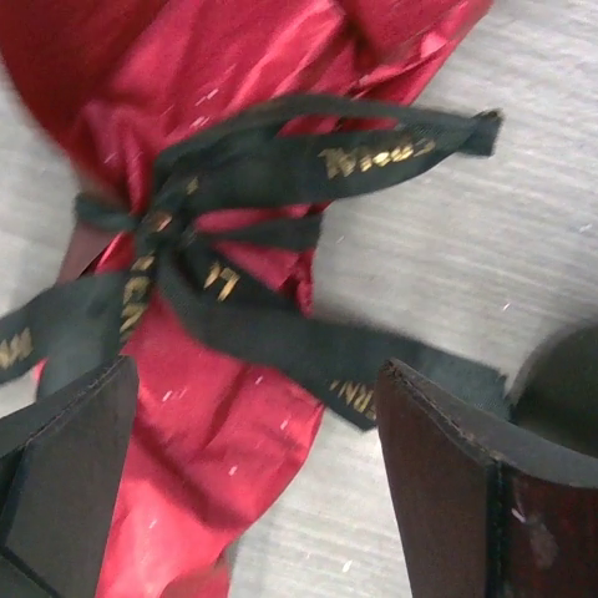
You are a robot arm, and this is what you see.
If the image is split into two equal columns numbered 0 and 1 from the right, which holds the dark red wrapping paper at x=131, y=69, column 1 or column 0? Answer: Column 1
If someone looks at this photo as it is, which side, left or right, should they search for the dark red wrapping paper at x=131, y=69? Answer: Left
